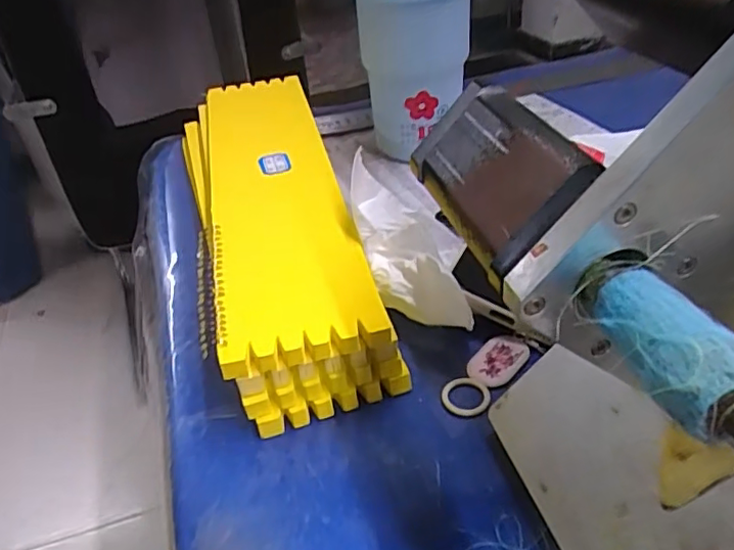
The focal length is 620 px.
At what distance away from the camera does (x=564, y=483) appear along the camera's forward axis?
246mm

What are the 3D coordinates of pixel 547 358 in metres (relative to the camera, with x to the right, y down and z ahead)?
(0.081, 0.037, 0.275)

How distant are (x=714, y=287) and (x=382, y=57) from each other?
1.123 ft

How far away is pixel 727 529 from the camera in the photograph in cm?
19.8

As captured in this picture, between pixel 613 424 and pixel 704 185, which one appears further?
pixel 613 424

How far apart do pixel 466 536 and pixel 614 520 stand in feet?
0.20

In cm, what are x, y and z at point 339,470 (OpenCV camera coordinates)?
(-1.3, 9.1, 28.5)

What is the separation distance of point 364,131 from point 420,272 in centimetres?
26.6

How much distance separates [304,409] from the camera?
0.30 m

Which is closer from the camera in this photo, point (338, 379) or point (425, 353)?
point (338, 379)

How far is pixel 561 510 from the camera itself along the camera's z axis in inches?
9.53

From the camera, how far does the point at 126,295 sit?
59.09 inches

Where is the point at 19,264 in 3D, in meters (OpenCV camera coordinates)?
(-0.885, -0.027, 1.569)

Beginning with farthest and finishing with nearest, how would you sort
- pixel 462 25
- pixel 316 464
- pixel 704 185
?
pixel 462 25 > pixel 316 464 > pixel 704 185

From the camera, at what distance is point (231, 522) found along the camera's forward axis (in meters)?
0.27

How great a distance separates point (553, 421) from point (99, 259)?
148.2 cm

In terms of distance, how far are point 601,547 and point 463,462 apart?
0.235 ft

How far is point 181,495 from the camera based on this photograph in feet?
0.93

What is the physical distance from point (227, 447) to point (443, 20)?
321mm

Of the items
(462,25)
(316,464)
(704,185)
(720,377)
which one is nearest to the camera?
(720,377)

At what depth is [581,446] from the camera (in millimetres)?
248

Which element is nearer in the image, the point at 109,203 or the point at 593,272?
the point at 593,272

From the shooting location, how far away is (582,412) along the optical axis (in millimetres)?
254
